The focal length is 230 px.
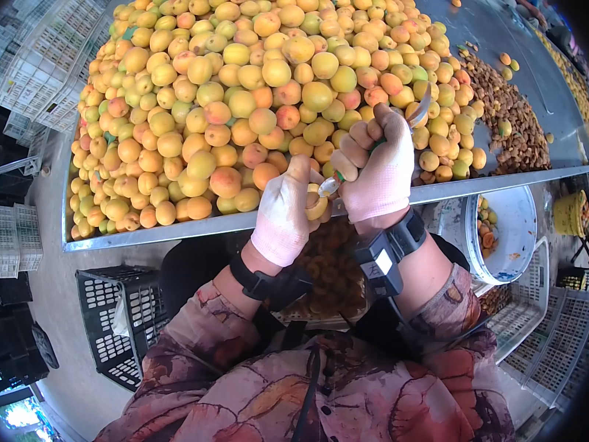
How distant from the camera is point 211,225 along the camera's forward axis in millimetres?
331

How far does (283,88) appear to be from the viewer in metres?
0.30

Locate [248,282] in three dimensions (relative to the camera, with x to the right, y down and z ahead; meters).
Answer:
(-0.052, 0.070, 0.249)

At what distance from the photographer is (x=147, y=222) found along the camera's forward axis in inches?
13.19

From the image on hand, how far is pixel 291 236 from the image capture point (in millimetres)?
232

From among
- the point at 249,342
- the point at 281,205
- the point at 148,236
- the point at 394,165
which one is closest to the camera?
the point at 394,165

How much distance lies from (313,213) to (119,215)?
35.8 centimetres

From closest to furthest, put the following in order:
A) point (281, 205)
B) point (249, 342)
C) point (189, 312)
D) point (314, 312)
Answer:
point (281, 205) < point (189, 312) < point (249, 342) < point (314, 312)

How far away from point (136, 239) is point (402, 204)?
16.56 inches

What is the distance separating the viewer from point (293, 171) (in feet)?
0.75

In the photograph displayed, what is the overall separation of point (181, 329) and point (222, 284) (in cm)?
8.7

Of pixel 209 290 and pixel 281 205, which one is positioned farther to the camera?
pixel 209 290

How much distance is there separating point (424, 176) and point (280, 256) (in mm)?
293

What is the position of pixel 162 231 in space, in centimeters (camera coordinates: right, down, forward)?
(-22.3, 1.9, 33.7)

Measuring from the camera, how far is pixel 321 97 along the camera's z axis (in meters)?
0.29

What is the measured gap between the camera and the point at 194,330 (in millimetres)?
236

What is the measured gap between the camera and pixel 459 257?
298 mm

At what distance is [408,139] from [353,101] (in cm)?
17.9

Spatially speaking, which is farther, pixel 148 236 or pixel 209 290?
pixel 148 236

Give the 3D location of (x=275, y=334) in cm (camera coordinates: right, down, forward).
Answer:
(-3.1, 20.1, 36.3)

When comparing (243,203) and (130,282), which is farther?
(130,282)

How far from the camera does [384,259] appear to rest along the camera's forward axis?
187mm

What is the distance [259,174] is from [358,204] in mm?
161
